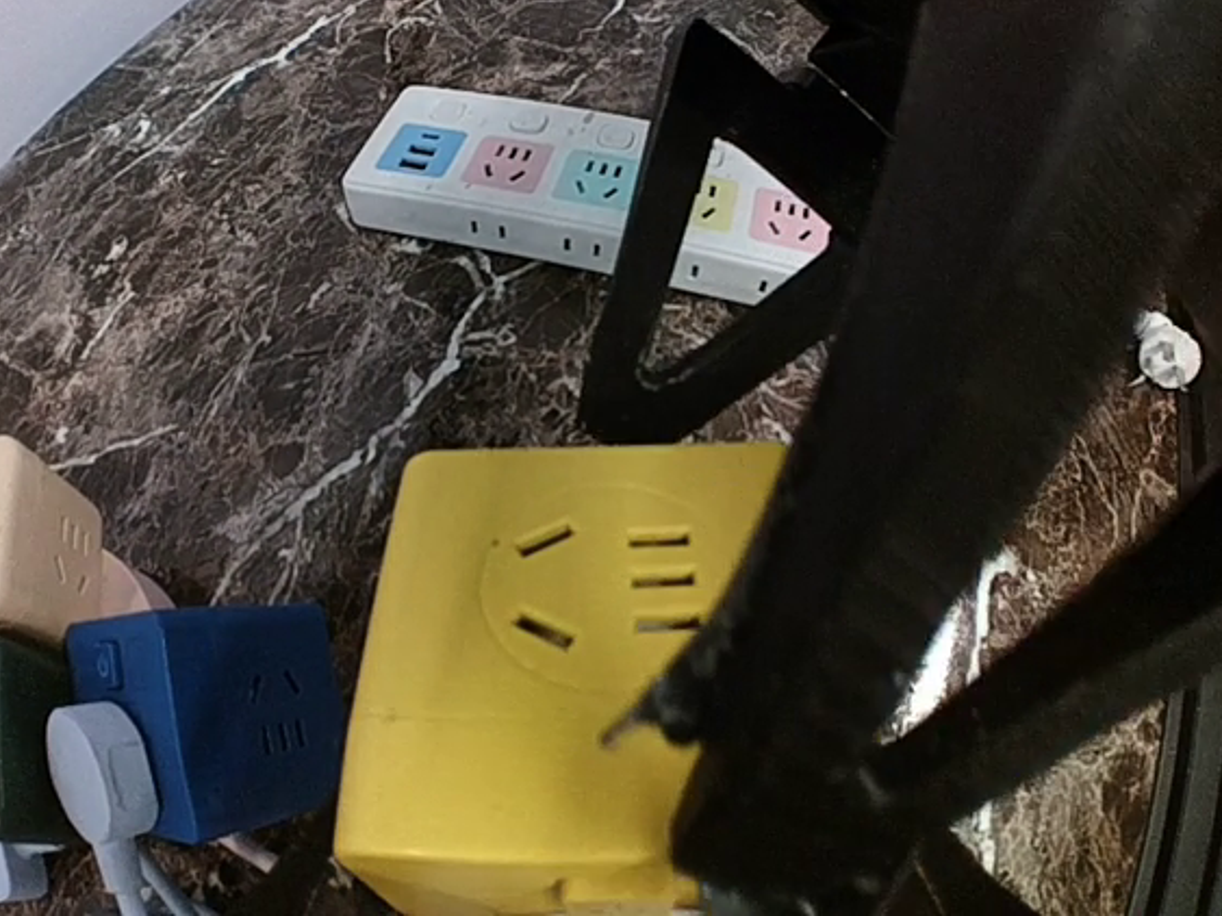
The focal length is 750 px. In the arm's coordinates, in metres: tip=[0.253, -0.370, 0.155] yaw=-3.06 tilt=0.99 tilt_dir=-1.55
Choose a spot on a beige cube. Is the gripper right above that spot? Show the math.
Beige cube: pixel (22, 535)
Spot straight below the gripper: (637, 793)
Error right in the image: about -0.173 m
Error up in the image: about 0.054 m
Image right, in the arm's axes = (cos(yaw), sin(yaw)) = (cos(-3.06), sin(-3.06)) = (-0.997, -0.082)
Image up, in the arm's axes = (-sin(yaw), cos(yaw)) = (0.082, -0.997)
Move = error right * image right + error up * image up = -0.173 * (-0.997, -0.082) + 0.054 * (0.082, -0.997) = (0.177, -0.040) m
New position = tip + move = (0.253, -0.370) + (0.177, -0.040) = (0.430, -0.410) m
Distance to move = sqrt(0.177^2 + (-0.040)^2) = 0.181 m
Lined up (within 0.02 m)? 0.181 >= 0.02, so no
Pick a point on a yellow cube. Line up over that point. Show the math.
Yellow cube: pixel (548, 574)
Spot straight below the gripper: (637, 793)
Error right in the image: about -0.012 m
Error up in the image: about 0.026 m
Image right, in the arm's axes = (cos(yaw), sin(yaw)) = (cos(-3.06), sin(-3.06)) = (-0.997, -0.082)
Image up, in the arm's axes = (-sin(yaw), cos(yaw)) = (0.082, -0.997)
Move = error right * image right + error up * image up = -0.012 * (-0.997, -0.082) + 0.026 * (0.082, -0.997) = (0.014, -0.025) m
New position = tip + move = (0.253, -0.370) + (0.014, -0.025) = (0.267, -0.395) m
Distance to move = sqrt(0.014^2 + (-0.025)^2) = 0.029 m
Lined up before moving (within 0.02 m)? 0.029 >= 0.02, so no
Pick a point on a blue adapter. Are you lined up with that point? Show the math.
Blue adapter: pixel (231, 689)
Spot straight below the gripper: (637, 793)
Error right in the image: about -0.095 m
Error up in the image: about 0.022 m
Image right, in the arm's axes = (cos(yaw), sin(yaw)) = (cos(-3.06), sin(-3.06)) = (-0.997, -0.082)
Image up, in the arm's axes = (-sin(yaw), cos(yaw)) = (0.082, -0.997)
Move = error right * image right + error up * image up = -0.095 * (-0.997, -0.082) + 0.022 * (0.082, -0.997) = (0.097, -0.014) m
New position = tip + move = (0.253, -0.370) + (0.097, -0.014) = (0.350, -0.384) m
Distance to move = sqrt(0.097^2 + (-0.014)^2) = 0.098 m
Lined up (within 0.02 m)? 0.098 >= 0.02, so no
